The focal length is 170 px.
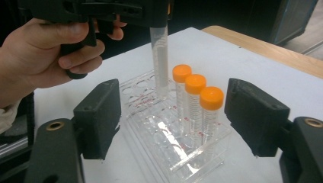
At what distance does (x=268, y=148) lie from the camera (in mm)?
70

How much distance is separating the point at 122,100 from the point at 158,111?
0.059 metres

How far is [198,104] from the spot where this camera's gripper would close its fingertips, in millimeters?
64

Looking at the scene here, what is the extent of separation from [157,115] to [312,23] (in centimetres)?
265.0

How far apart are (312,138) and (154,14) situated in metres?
0.119

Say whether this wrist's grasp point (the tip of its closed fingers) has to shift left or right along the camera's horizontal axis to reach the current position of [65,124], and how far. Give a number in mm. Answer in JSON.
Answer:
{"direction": "left", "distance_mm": 50}

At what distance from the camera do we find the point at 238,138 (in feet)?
0.794

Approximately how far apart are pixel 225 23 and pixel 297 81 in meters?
1.221

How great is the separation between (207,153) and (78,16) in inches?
7.17

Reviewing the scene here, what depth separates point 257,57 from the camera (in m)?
0.385

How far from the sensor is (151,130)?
0.193 meters

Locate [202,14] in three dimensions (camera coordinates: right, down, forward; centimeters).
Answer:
(35.3, -66.2, 142.7)

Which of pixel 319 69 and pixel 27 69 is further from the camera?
pixel 319 69

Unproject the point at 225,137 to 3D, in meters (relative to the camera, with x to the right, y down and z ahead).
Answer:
(0.067, 0.048, 0.171)

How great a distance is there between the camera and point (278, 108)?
0.064 m

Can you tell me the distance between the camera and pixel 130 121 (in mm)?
292

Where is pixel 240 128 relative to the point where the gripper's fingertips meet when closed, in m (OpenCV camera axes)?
(0.031, 0.013, -0.029)

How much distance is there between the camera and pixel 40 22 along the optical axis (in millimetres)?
153

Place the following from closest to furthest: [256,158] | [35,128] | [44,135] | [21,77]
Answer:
1. [44,135]
2. [21,77]
3. [256,158]
4. [35,128]

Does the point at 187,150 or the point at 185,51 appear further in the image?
the point at 185,51

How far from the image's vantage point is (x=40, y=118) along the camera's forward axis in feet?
1.056

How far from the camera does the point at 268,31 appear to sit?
128.9 centimetres

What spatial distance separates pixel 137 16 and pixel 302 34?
2333mm

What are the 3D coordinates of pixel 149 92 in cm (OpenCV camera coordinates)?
(-1.8, 0.2, 24.0)

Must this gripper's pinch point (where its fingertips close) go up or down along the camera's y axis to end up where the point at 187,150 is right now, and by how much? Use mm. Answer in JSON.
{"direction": "down", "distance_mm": 52}

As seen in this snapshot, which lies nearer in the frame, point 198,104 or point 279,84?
point 198,104

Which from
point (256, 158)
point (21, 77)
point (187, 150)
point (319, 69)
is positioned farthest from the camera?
point (319, 69)
